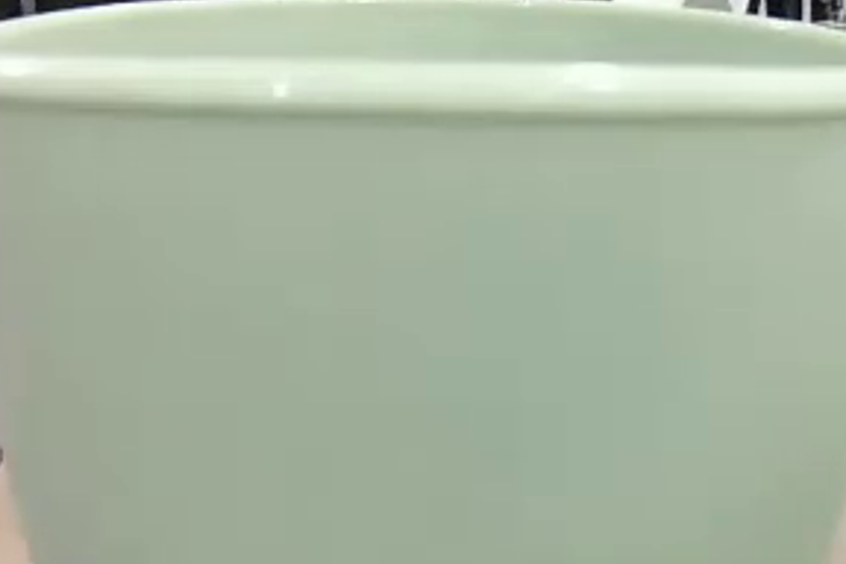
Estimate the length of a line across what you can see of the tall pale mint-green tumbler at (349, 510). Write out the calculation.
Actual size ≈ 6.3 cm
Edge pixels: (25, 518), (842, 500)
Apparent size = sqrt((842 - 25)^2 + (518 - 500)^2) = 817 px
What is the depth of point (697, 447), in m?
0.07
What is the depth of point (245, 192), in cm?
5.6
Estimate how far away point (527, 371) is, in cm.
6.0
